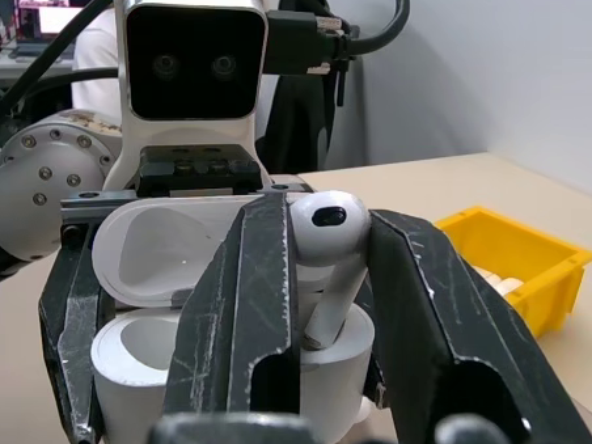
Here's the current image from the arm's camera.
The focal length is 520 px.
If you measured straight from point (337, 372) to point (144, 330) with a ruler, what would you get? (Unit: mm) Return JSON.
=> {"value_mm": 39}
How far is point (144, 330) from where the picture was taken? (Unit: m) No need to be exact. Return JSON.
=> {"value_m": 0.10}
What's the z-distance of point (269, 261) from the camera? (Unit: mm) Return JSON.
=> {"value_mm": 72}
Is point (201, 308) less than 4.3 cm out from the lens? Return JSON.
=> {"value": false}
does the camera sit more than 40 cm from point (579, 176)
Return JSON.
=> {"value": true}
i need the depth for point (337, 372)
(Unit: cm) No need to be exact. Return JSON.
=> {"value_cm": 10}
